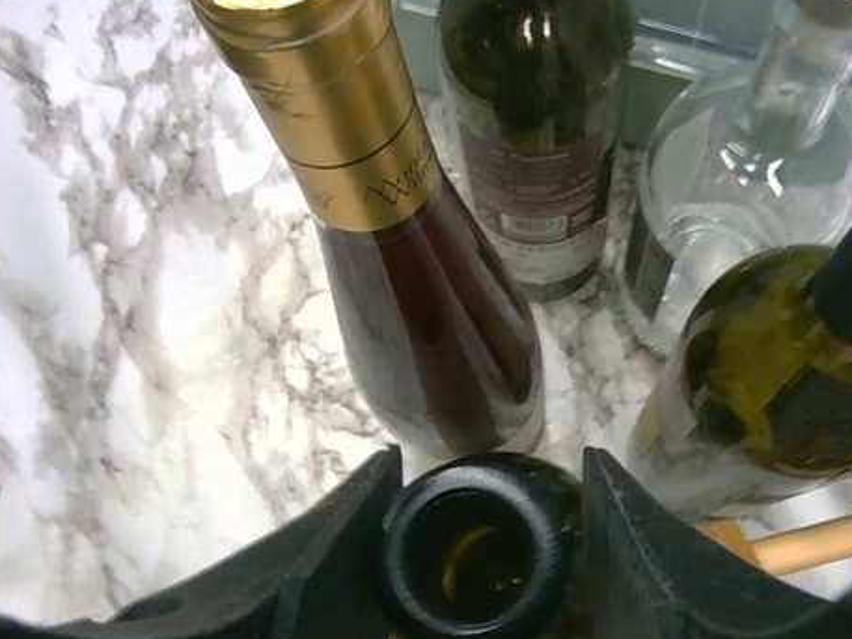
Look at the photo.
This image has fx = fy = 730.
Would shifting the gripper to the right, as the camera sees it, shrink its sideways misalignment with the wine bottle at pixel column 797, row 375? Yes.
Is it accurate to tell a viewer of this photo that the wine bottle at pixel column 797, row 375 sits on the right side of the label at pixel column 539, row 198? Yes.
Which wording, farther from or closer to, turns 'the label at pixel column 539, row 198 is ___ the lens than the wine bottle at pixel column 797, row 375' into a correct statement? Farther from.
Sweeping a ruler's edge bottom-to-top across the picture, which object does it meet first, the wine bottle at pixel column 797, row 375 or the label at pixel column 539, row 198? The wine bottle.
